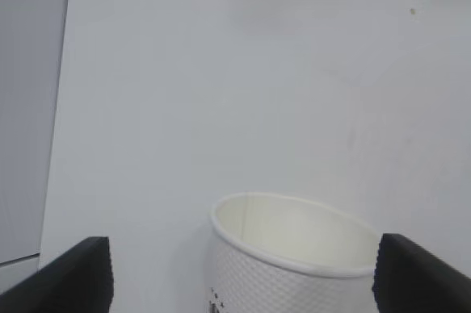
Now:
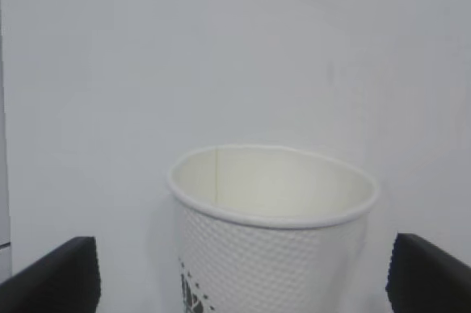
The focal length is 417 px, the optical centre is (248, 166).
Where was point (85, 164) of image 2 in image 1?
[121, 189]
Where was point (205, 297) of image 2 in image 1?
out of view
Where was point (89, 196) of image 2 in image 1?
[120, 219]
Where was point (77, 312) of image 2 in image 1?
on the gripper
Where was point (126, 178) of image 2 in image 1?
[158, 207]
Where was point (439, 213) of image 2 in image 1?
hidden
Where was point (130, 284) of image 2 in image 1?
[148, 307]
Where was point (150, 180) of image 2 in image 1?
[180, 211]
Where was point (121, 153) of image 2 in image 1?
[156, 183]
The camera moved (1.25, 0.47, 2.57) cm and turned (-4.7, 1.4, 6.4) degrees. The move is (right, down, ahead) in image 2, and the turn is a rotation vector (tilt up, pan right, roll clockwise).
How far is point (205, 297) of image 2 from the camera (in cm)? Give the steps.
Same point in image 1: out of view, so can't triangulate
Estimated depth ≈ 15.2 cm
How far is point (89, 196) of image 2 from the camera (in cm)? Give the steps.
Same point in image 1: (120, 219)
Lens distortion: small
Without the rotation = (120, 219) rotated by (4.7, -1.4, -6.4) degrees = (115, 199)
Parallax in x = 115 - 89 = 26 px
Pixels from centre = 115 - 248 = -133 px
Depth = (focal length · move right - pixels from centre · move ahead) / parallax = (417 · 1.25 - (-133) · 2.57) / 26 = (521.25 - (-341.81)) / 26 = 863.06 / 26 = 33.2 cm
